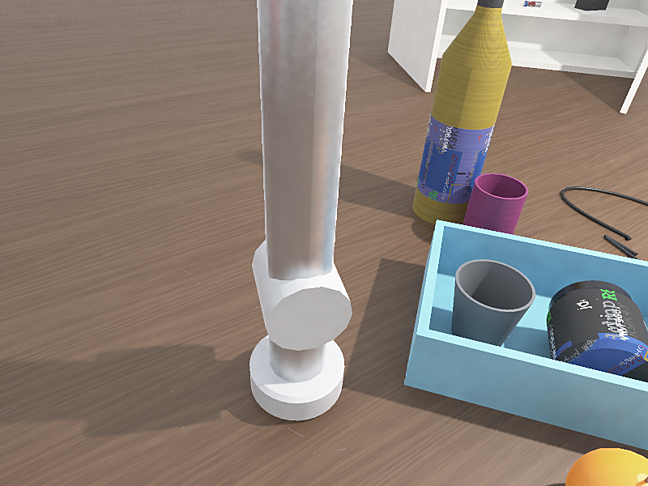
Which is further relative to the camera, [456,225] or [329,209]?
[456,225]

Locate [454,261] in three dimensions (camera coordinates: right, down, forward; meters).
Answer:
(0.168, 0.023, 0.603)

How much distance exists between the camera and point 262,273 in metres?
0.383

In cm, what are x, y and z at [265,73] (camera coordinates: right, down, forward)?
(-3.4, -9.9, 27.4)

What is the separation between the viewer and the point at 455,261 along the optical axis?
1.976 feet

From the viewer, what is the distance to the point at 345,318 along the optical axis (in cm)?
37.7

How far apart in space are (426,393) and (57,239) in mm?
515

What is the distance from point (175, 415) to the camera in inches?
17.15

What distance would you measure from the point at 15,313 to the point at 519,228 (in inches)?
26.69

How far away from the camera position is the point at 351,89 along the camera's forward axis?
3.865 feet

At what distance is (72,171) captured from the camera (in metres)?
0.782

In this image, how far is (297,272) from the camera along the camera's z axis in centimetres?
35.1

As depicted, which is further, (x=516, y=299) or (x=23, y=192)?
(x=23, y=192)

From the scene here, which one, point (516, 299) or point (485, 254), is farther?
point (485, 254)

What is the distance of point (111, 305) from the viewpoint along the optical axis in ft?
1.781

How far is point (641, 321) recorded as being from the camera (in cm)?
45.2

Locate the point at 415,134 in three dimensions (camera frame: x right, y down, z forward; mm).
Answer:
(192, -227, 979)

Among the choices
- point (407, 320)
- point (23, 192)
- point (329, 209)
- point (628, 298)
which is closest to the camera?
point (329, 209)

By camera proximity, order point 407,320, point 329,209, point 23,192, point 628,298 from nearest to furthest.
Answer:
point 329,209, point 628,298, point 407,320, point 23,192

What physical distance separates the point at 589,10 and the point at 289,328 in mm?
1474

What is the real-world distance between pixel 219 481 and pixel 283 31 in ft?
1.138

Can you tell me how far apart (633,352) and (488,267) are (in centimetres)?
15.5

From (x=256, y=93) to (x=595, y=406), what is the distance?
3.120ft
